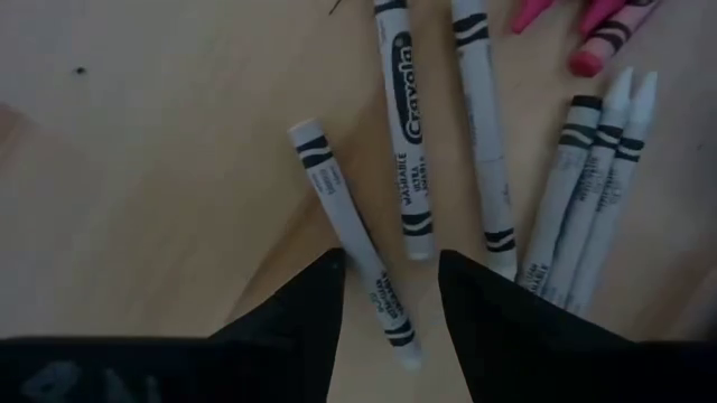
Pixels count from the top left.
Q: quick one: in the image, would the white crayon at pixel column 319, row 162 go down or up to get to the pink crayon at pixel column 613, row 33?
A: Up
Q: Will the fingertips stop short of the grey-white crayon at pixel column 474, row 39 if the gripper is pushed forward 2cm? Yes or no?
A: No
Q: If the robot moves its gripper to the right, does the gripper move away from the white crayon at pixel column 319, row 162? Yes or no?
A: Yes
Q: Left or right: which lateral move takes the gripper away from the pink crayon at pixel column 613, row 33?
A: Left
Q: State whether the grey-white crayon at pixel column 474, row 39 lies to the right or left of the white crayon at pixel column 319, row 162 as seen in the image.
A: Right
